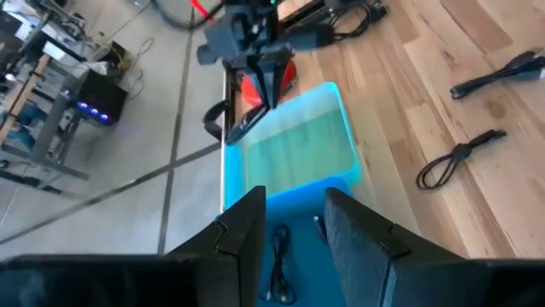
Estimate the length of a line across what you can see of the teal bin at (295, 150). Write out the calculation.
True size ≈ 25.6 cm
Edges: (225, 155), (350, 132)
Size in the image = sqrt((350 - 225)^2 + (155 - 132)^2) = 127 px
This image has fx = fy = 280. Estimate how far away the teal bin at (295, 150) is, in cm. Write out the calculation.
Distance = focal length * true size / size in the image = 280 * 25.6 / 127 = 56.4 cm
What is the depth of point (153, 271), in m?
0.034
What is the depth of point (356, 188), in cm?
46.0
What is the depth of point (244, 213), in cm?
7.9
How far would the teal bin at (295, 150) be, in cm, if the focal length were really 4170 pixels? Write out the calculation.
Distance = focal length * true size / size in the image = 4170 * 25.6 / 127 = 840.6 cm
